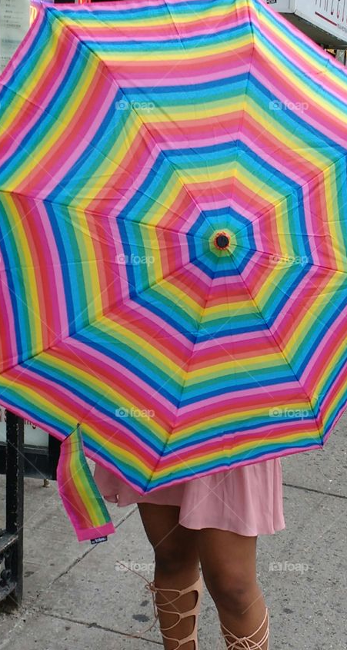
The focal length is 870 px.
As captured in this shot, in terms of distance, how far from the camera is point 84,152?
5.95 ft

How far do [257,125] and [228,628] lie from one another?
1.39 metres

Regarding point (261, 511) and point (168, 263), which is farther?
point (261, 511)

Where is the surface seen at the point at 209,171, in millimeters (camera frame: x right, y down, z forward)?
(72, -305, 1743)

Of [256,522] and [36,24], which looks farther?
[256,522]

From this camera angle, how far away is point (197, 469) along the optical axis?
6.06ft

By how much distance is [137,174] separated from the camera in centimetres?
176

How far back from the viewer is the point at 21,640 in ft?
9.93

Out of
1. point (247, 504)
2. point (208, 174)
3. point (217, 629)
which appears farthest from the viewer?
point (217, 629)

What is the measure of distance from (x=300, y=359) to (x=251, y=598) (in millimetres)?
808

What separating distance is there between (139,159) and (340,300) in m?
0.54

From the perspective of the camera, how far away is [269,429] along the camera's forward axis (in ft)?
6.17

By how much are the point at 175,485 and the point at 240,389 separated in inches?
18.6

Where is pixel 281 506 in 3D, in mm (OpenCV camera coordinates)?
(288, 486, 2295)

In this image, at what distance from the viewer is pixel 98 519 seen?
205 cm

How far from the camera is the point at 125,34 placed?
1833 mm

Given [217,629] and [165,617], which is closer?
[165,617]

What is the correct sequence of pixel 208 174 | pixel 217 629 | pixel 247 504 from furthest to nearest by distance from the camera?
1. pixel 217 629
2. pixel 247 504
3. pixel 208 174

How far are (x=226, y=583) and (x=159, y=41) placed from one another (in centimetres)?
137

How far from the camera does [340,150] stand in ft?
6.18

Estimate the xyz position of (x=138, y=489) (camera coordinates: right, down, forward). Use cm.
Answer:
(-8, 35, 184)

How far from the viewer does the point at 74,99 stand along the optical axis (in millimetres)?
1830

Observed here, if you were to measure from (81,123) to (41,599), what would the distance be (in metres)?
2.12
